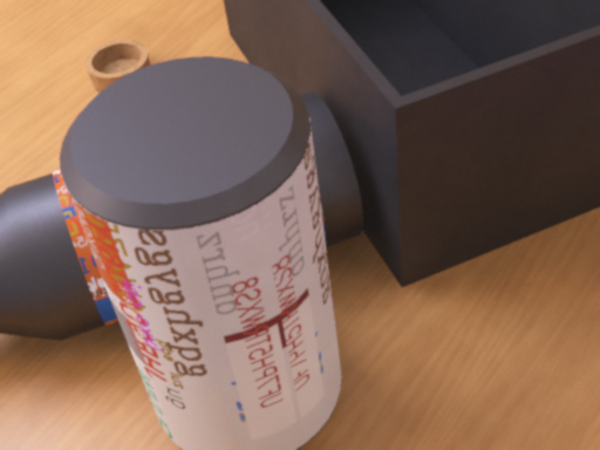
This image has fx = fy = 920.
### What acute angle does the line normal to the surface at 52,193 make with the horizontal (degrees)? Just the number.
89

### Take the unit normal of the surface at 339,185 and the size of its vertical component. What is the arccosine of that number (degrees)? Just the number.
62

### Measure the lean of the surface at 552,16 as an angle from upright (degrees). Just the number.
0

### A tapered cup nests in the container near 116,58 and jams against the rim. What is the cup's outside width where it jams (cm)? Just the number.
2.5

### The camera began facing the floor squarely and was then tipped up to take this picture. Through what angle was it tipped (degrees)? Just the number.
44

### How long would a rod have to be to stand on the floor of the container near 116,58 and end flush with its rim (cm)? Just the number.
0.9

